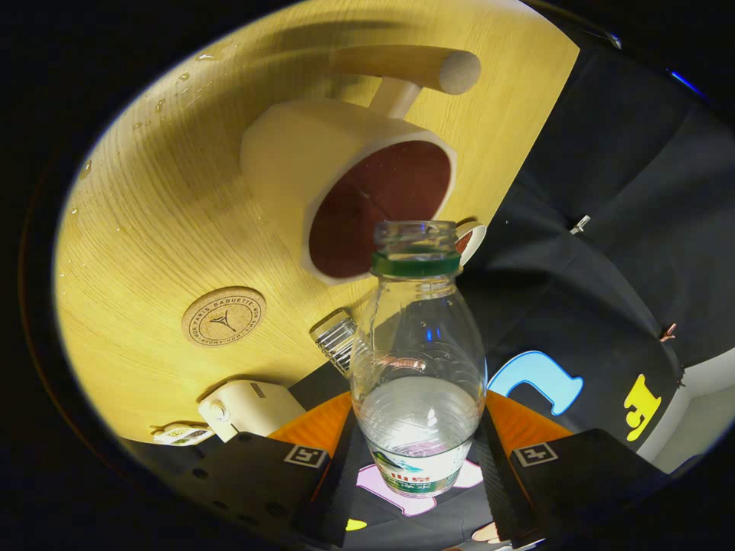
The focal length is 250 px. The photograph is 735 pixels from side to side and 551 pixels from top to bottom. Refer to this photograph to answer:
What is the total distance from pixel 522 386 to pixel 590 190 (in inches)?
31.69

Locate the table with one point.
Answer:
(155, 222)

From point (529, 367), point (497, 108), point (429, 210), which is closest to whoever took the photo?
point (429, 210)

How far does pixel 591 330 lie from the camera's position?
0.577m

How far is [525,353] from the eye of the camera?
22.38 inches

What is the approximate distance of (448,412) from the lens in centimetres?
8.1

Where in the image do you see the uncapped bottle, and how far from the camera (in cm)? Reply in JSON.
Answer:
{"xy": [419, 360], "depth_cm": 8.4}

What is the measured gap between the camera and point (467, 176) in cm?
35.4

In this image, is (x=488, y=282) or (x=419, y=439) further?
(x=488, y=282)

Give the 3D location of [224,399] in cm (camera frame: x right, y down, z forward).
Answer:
(-21.6, 18.9, 27.0)

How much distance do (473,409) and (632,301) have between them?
43.57 inches

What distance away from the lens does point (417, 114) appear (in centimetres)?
18.7

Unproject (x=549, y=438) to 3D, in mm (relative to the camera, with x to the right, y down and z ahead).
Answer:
(67, 75, 58)

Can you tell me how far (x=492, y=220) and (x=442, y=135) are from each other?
705 mm

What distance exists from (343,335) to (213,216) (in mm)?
284

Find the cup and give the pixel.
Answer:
[351, 184]

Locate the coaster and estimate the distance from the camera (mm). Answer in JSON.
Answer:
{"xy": [224, 317], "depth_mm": 233}

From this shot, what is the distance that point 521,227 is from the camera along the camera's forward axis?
0.798m

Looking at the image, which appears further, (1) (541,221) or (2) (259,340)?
(1) (541,221)

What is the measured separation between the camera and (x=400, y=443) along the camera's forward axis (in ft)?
0.280

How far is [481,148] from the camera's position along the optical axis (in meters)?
0.304
